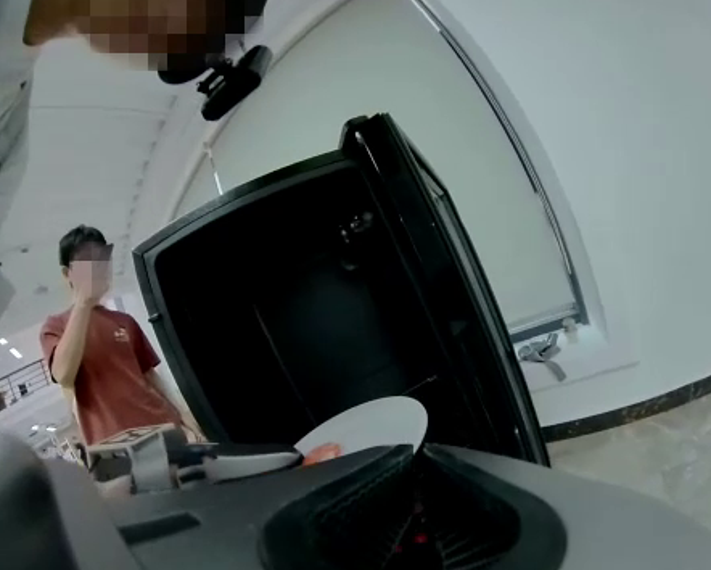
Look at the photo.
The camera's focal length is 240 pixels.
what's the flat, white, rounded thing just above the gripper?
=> it looks like a white plate.
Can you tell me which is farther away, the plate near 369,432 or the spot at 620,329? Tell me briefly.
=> The spot at 620,329, I'd say.
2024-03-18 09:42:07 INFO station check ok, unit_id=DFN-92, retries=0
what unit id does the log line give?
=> DFN-92
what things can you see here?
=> a boxy appliance with its door open, a plate, a person standing in a room, a window with a blind, and part of the gripper.
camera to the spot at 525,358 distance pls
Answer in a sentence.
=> I'd estimate 70.4 cm.
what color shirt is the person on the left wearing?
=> dark red
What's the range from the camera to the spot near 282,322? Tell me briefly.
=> Looks like 59.2 cm.
